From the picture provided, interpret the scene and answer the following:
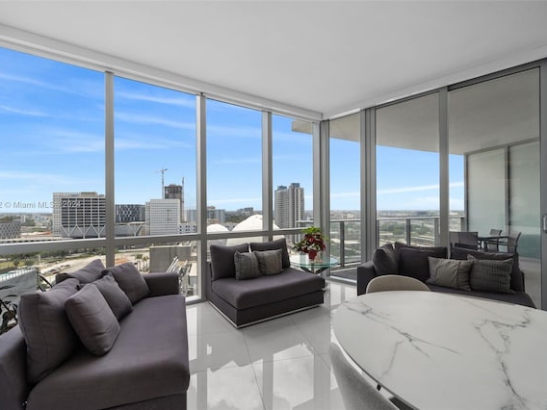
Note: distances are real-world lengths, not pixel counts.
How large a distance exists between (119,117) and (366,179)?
359cm

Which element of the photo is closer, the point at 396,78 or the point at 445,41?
the point at 445,41

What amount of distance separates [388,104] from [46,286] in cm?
490

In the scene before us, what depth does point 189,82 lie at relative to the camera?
3.35m

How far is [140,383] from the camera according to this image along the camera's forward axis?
1.41 meters

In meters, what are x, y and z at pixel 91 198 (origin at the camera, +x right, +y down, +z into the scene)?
(-2.05, -0.07, 2.90)

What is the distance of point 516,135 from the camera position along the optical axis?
10.2 feet

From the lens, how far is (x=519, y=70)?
3.04m

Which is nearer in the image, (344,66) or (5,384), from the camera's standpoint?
(5,384)

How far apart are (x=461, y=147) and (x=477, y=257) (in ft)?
4.58

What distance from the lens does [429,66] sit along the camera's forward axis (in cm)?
319

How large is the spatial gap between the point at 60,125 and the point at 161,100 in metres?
1.17

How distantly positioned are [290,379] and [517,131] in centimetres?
359

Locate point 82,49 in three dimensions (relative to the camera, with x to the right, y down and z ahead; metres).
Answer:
(-1.99, -1.61, 2.68)

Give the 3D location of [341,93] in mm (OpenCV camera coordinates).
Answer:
(999, -1649, 3942)

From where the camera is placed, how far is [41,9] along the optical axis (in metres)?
2.14

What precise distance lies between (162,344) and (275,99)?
11.8 feet

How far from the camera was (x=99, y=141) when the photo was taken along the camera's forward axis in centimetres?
295

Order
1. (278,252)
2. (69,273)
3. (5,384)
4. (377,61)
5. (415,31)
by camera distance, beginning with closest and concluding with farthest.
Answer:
1. (5,384)
2. (69,273)
3. (415,31)
4. (377,61)
5. (278,252)

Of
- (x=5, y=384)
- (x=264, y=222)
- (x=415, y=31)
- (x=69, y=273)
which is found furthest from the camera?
(x=264, y=222)

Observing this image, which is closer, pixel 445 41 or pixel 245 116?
pixel 445 41

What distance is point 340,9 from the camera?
7.21 feet

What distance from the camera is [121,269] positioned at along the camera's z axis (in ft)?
8.17
